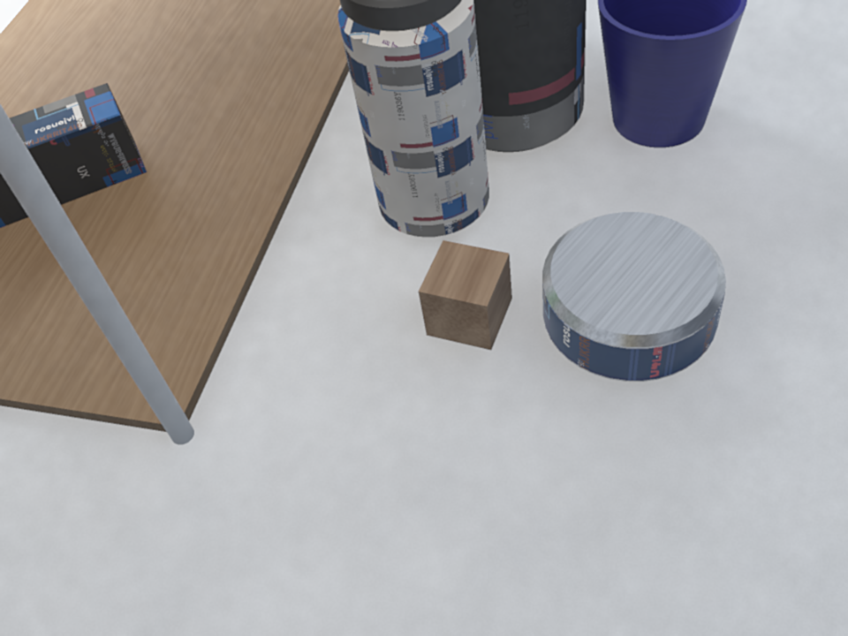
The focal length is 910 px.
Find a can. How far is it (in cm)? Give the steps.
Location: (632, 296)
Edge pixels: (542, 296), (723, 296)
Size in pixels = 723 - 542 = 181 px
Real size ≈ 8.2 cm
Depth = focal length × real size / size in pixels = 910 × 8.2 / 181 = 41.2 cm
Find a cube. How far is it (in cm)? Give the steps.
Location: (466, 294)
Edge pixels: (454, 341), (476, 247)
Size in pixels = √((476 - 454)² + (341 - 247)²) = 97 px
Real size ≈ 4.8 cm
Depth = focal length × real size / size in pixels = 910 × 4.8 / 97 = 45.0 cm
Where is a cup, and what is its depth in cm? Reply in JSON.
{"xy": [665, 69], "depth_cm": 47.7}
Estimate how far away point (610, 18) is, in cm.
47.7
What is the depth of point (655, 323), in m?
0.408
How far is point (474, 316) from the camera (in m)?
0.436
